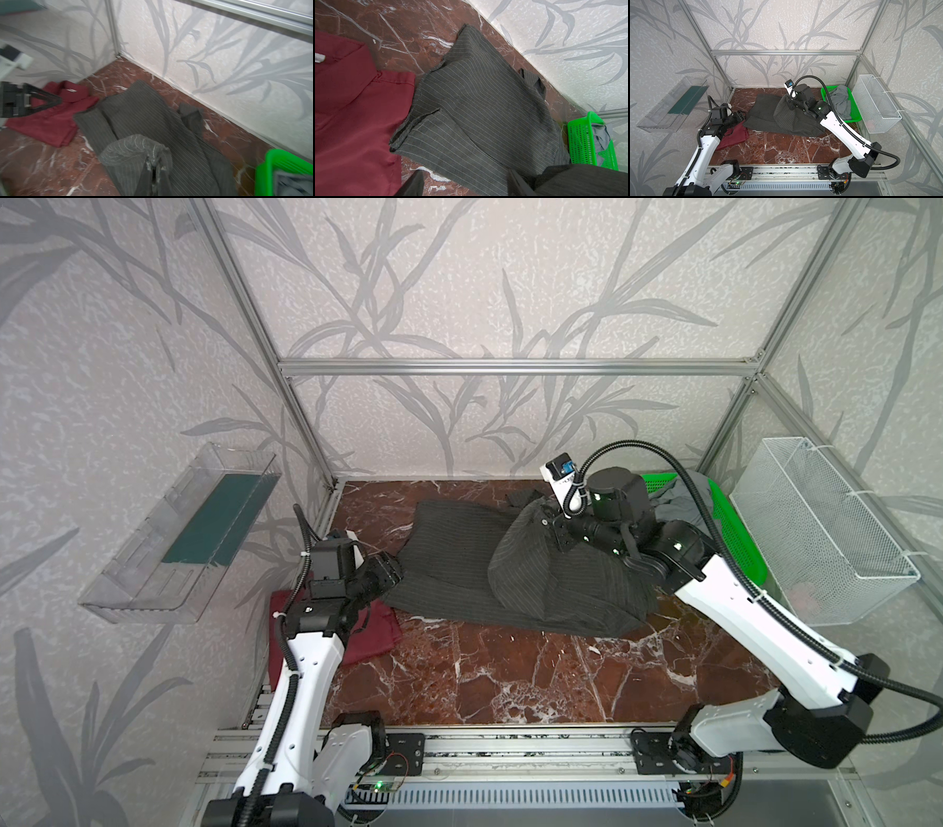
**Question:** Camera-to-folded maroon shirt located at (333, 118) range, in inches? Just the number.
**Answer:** 6.6

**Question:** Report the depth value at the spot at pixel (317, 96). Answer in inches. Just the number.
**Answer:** 6.0

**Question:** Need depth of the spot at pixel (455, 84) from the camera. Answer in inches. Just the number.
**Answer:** 11.9

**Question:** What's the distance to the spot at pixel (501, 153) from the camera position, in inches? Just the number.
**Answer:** 14.2

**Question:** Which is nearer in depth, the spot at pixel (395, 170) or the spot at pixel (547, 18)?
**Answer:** spot at pixel (395, 170)

